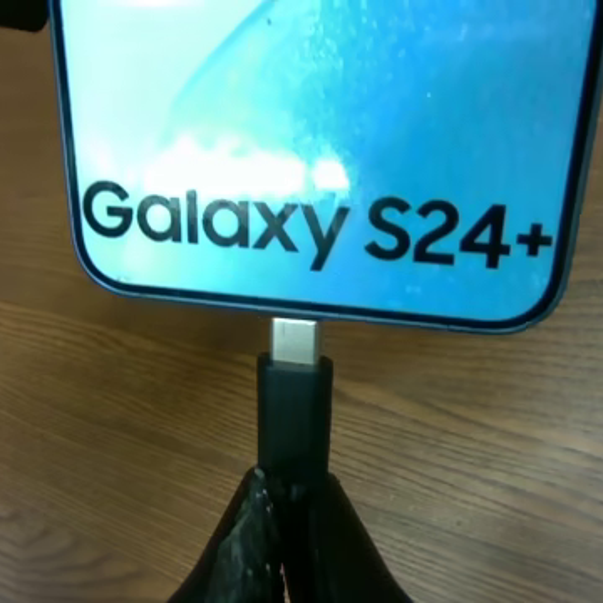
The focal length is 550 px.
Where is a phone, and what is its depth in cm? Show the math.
Pixel: (329, 148)
Opposite edges: (66, 166), (587, 166)
Apparent size = 587 - 66 = 521 px
Actual size: about 7.0 cm
Distance from the camera = focal length * actual size / apparent size = 550 * 7.0 / 521 = 7.4 cm
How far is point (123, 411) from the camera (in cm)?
43.1
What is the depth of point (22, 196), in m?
0.573
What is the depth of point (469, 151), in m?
0.068
